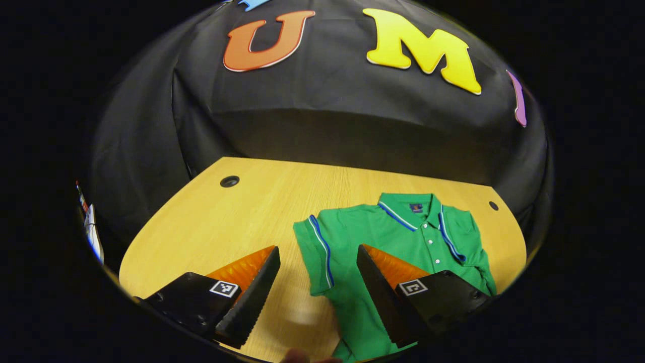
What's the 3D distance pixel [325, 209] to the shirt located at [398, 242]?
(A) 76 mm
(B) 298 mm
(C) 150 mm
(C)
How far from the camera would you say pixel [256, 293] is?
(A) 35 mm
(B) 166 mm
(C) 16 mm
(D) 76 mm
(D)
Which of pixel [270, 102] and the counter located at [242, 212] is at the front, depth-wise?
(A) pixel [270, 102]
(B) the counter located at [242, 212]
(B)
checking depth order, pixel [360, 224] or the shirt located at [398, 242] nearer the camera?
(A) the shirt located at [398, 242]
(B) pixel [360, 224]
(A)
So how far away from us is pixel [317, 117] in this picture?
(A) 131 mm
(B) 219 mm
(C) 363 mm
(C)
